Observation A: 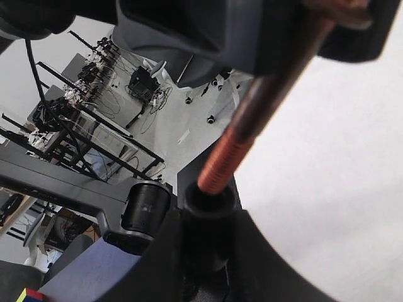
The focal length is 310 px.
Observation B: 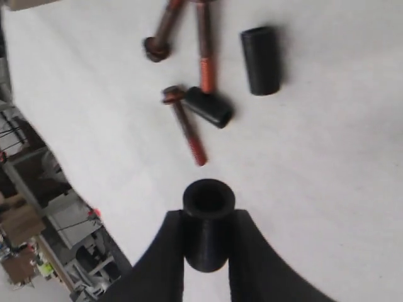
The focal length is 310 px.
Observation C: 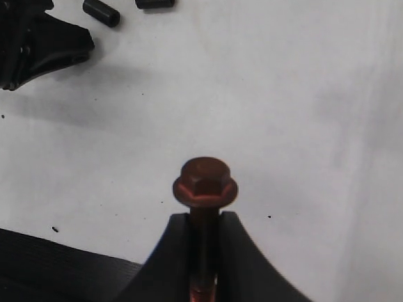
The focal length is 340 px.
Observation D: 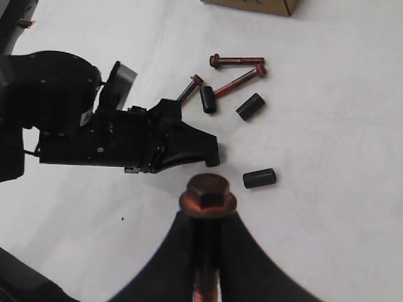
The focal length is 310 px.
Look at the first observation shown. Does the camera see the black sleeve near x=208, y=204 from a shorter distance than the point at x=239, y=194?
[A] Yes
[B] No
A

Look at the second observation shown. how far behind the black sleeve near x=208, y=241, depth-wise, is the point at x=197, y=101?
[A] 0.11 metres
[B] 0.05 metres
A

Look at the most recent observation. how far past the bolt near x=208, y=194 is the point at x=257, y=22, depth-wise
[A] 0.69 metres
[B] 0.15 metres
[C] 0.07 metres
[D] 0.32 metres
D

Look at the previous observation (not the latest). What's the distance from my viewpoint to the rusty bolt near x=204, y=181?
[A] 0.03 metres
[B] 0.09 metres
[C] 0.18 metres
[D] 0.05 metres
B

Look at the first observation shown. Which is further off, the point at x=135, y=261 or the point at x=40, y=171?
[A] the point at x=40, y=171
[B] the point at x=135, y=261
B

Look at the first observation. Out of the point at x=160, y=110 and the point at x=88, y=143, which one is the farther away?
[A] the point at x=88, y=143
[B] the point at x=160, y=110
B

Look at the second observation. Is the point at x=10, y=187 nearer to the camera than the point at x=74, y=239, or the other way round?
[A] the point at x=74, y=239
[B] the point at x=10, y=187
B

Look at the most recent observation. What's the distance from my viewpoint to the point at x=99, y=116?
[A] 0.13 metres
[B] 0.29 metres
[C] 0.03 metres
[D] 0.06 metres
B

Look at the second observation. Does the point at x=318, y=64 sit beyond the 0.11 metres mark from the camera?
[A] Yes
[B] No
A

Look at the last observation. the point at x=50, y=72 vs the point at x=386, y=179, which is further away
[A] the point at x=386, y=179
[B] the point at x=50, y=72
A

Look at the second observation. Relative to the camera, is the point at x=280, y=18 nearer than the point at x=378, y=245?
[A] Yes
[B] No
A

